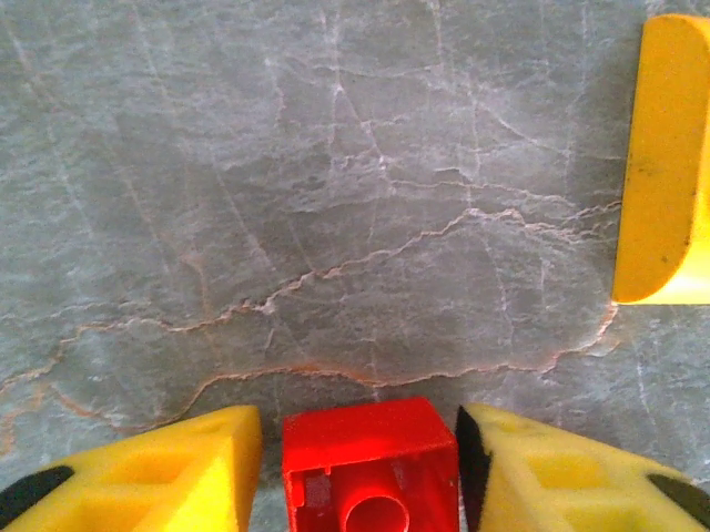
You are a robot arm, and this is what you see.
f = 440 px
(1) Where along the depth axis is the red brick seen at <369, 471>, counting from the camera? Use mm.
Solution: 81 mm
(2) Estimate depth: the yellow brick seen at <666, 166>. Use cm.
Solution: 9.0 cm
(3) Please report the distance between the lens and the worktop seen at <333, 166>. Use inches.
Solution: 3.6 in
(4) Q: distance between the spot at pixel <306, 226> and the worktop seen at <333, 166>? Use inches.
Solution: 0.5 in
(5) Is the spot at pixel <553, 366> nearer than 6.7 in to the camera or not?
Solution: yes
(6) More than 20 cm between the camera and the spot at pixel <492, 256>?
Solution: no
